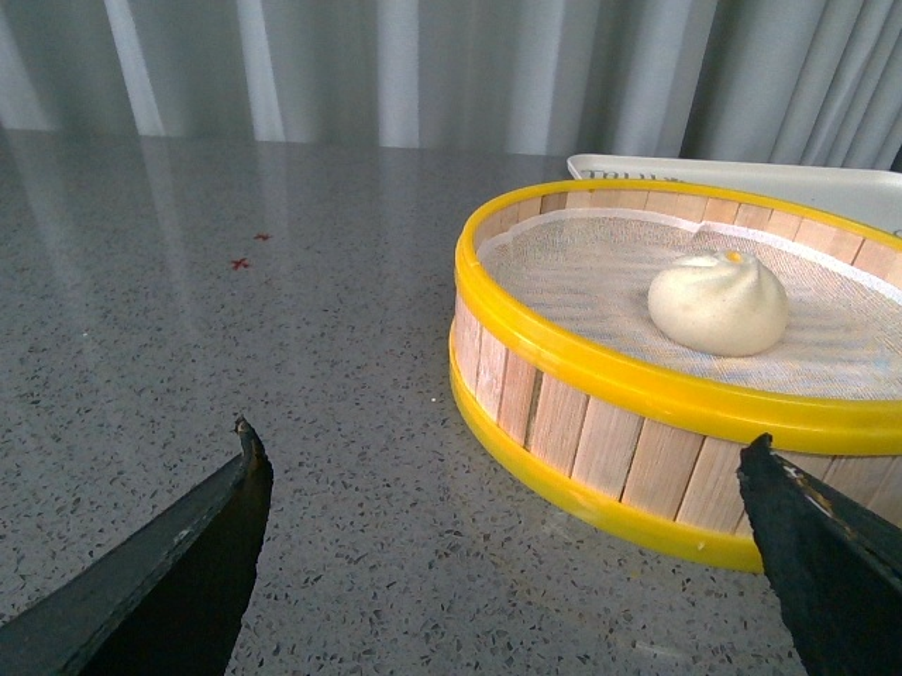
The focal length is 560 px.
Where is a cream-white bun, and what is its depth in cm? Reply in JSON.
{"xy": [719, 303], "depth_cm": 23.7}
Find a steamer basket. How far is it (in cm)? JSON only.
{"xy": [625, 440], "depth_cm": 17.7}
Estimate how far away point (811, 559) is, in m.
0.082
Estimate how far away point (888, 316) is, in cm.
27.2
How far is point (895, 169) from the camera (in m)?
0.680
